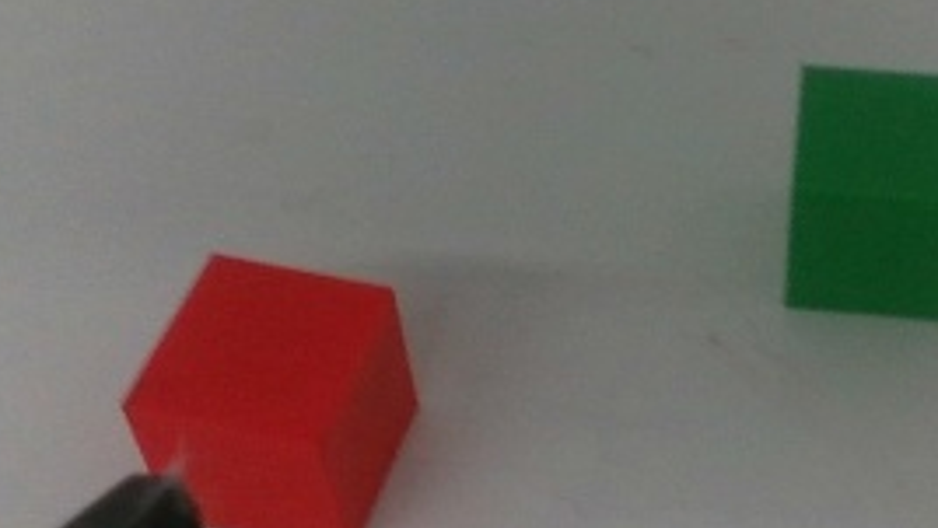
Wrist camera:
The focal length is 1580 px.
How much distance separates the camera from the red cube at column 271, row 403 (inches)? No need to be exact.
That's 15 in.

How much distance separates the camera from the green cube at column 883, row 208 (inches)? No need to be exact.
That's 17 in.

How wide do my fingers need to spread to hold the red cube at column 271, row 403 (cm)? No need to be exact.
Best guess: 7 cm.

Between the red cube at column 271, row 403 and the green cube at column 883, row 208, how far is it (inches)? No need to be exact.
I'd say 7 in.

